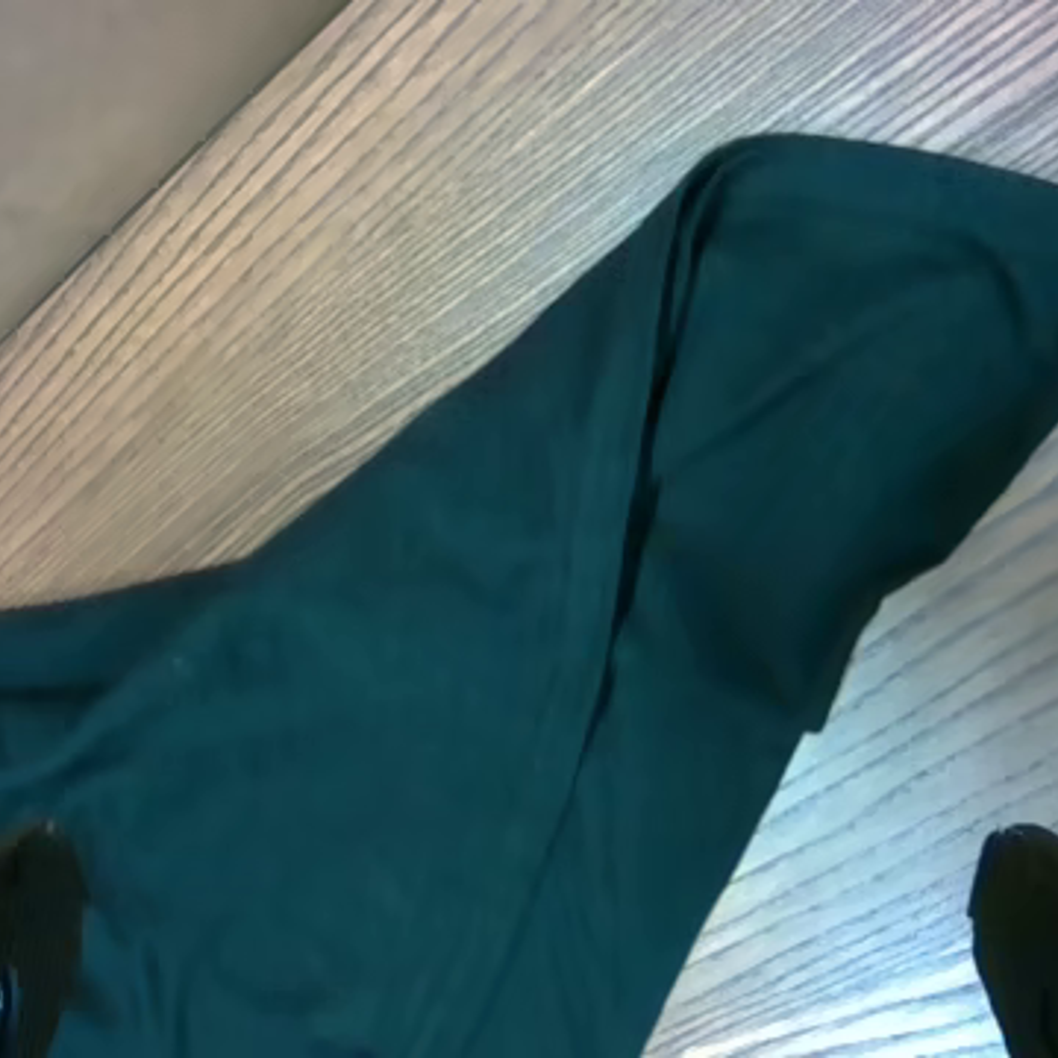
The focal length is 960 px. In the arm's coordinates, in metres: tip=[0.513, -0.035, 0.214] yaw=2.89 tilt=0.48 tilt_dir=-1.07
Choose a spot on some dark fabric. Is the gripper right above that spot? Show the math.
Dark fabric: pixel (395, 747)
Where the gripper would land: (763, 583)
Gap right in the picture ≈ -0.131 m
Gap up in the picture ≈ -0.069 m
Picture right, in the arm's axes = (cos(yaw), sin(yaw)) = (cos(2.89), sin(2.89)) = (-0.969, 0.249)
Picture up, in the arm's axes = (-sin(yaw), cos(yaw)) = (-0.249, -0.969)
Move = gap right × picture right + gap up × picture up = -0.131 × (-0.969, 0.249) + (-0.069) × (-0.249, -0.969) = (0.144, 0.034) m
Goal = tip + move = (0.513, -0.035) + (0.144, 0.034) = (0.657, -0.001) m
Distance to move = √(0.144² + 0.034²) = 0.148 m
Lined up (within 0.02 m)? 0.148 ≥ 0.02, so no
